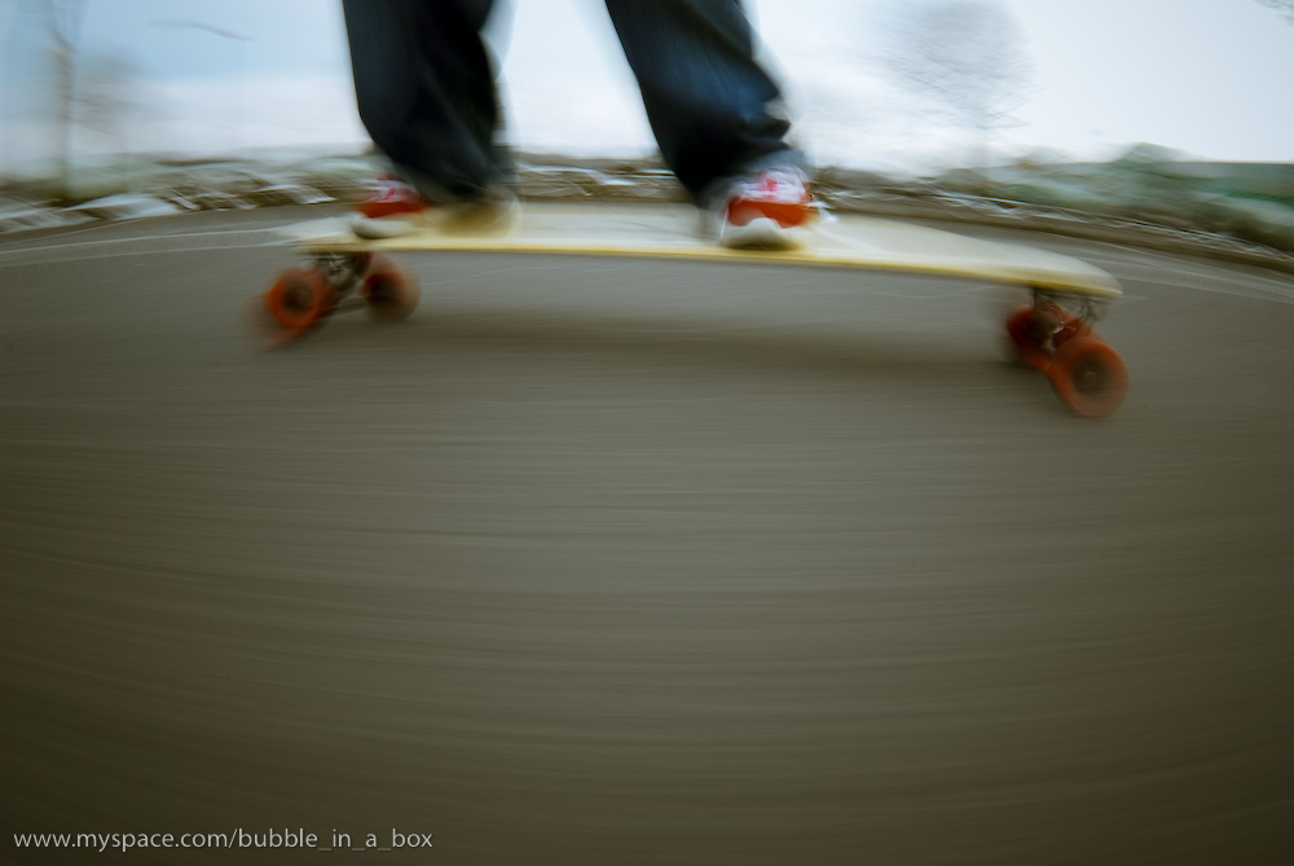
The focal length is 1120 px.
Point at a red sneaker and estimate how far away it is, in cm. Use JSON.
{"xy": [765, 211], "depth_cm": 120.0}
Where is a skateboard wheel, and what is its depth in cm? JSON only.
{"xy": [1088, 377], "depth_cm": 112.9}
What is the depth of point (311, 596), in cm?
77.3
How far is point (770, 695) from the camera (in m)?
0.699
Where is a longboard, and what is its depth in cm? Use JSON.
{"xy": [678, 234], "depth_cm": 129.0}
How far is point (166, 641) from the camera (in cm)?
73.2
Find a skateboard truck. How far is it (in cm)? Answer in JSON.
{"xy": [333, 289], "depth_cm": 137.9}
